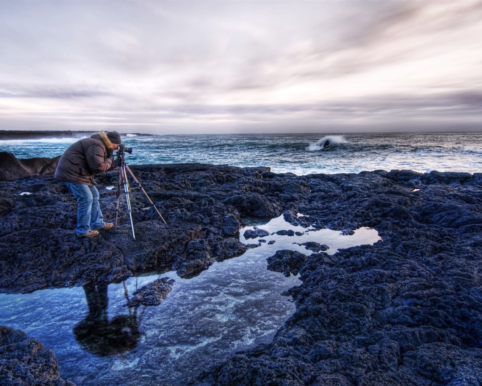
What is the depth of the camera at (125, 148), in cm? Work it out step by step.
Edges: (118, 147), (132, 151)
True size ≈ 28.5 cm
Size in pixels = √((132 − 118)² + (151 − 147)²) = 15 px
Focal length ≈ 260 px
Depth = focal length × true size / size in pixels = 260 × 28.5 / 15 = 494.0 cm
